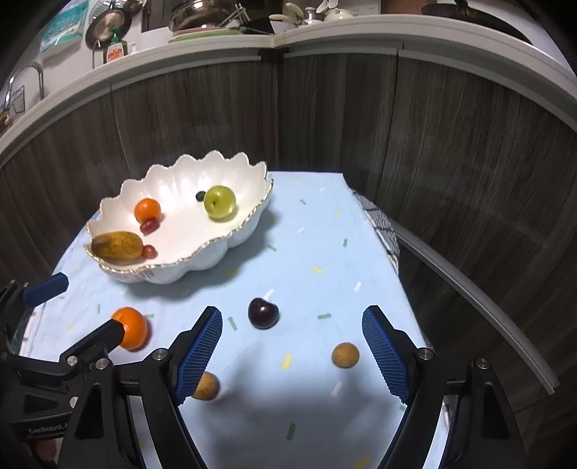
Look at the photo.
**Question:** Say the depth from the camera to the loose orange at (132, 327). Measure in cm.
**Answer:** 16.5 cm.

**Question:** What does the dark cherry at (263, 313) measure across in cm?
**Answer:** 3.0 cm.

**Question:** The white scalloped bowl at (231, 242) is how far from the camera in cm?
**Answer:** 23.1 cm.

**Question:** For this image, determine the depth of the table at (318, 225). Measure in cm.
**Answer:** 31.2 cm.

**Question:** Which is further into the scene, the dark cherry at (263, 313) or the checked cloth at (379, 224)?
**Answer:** The checked cloth.

